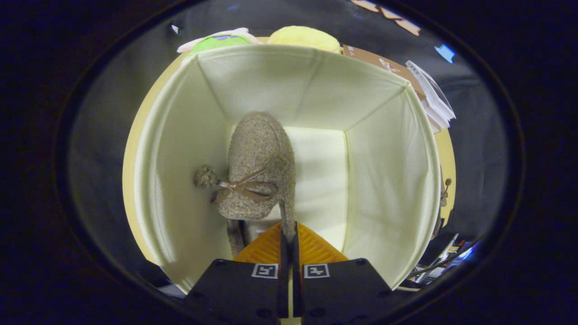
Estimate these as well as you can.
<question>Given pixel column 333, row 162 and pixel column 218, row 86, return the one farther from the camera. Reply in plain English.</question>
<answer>It would be pixel column 333, row 162.</answer>
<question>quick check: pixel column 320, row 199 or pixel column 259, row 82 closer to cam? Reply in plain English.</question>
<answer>Pixel column 259, row 82, by the look of it.</answer>
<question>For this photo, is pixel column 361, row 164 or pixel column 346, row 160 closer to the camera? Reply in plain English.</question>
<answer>Pretty sure it's pixel column 361, row 164.</answer>
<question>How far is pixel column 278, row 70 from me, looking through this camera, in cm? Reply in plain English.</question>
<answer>10.8 centimeters.</answer>
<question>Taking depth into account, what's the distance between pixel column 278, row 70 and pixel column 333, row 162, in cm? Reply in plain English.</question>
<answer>The distance is about 17.3 centimeters.</answer>
